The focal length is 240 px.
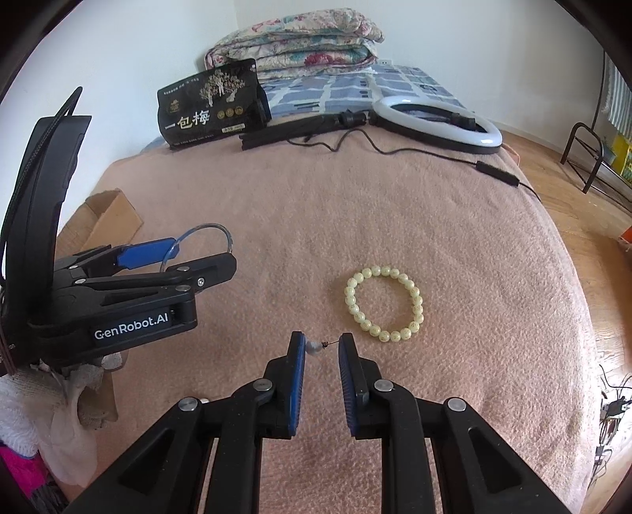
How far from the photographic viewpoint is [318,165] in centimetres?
29.1

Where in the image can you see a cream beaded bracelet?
(385,303)

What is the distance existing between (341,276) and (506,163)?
35.8 cm

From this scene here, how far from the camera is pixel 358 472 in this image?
0.112 meters

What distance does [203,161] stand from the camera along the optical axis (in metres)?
0.354

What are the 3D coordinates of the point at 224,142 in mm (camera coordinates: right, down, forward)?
(-175, -248, 385)

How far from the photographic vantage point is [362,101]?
48.4 centimetres

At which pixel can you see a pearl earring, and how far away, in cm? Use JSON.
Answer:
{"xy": [315, 348], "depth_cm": 16.0}

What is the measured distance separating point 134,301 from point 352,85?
822 millimetres

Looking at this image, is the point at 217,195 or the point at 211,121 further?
the point at 211,121

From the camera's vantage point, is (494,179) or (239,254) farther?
(494,179)

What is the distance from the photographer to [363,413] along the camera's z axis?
6.8 centimetres

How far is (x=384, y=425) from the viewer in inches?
2.45

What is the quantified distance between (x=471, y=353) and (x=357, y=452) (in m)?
0.104

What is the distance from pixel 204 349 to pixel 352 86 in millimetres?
795

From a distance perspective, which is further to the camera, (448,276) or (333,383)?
(448,276)

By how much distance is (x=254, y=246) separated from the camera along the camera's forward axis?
223 millimetres

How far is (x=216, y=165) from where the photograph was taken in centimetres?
33.5

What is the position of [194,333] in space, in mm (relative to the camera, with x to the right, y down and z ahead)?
(-101, 48, 179)
